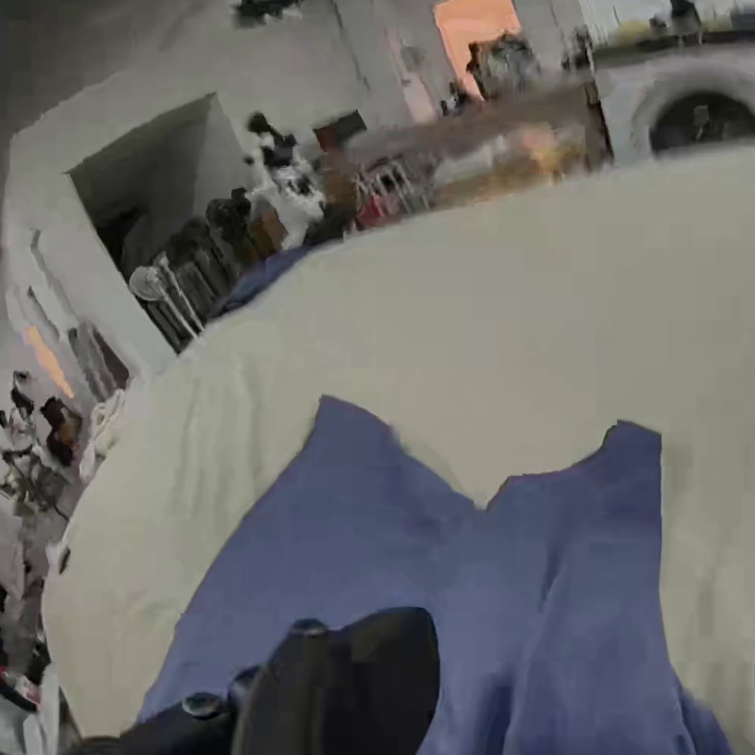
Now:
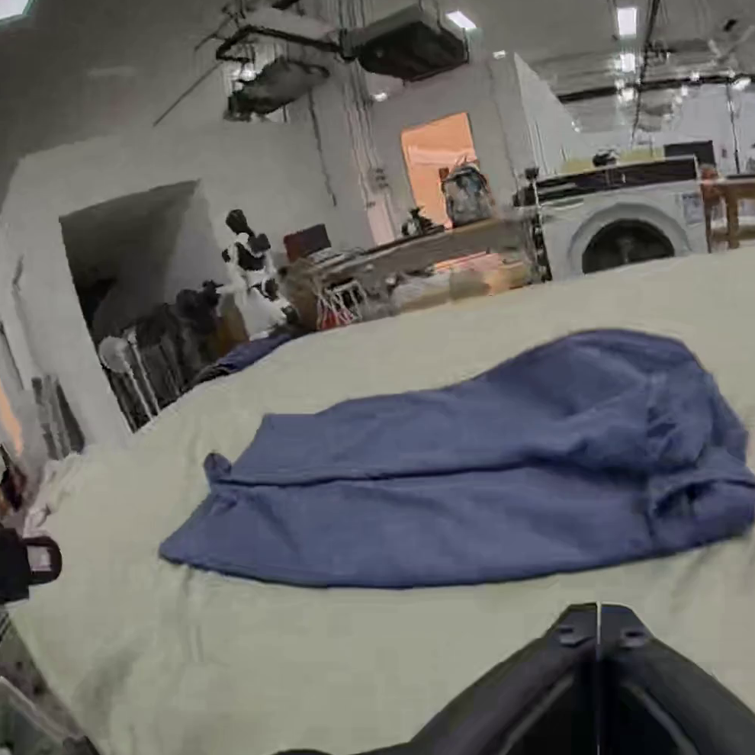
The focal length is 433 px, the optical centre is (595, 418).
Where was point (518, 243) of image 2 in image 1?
[571, 115]
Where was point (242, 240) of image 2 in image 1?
[267, 142]
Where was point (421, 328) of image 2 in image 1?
[448, 242]
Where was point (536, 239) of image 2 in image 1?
[592, 108]
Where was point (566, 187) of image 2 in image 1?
[626, 53]
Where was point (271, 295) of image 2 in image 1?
[305, 191]
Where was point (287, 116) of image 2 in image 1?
[305, 10]
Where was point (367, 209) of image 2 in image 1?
[402, 87]
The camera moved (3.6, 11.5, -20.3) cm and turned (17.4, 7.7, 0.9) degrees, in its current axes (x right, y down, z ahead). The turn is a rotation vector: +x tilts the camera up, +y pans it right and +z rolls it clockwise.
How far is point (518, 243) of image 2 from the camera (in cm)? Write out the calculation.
Same point in image 1: (571, 115)
Lens distortion: too large to triangulate
Depth: about 168.7 cm
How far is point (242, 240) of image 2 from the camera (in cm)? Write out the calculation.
Same point in image 1: (267, 142)
Lens distortion: too large to triangulate
Depth: about 284.8 cm
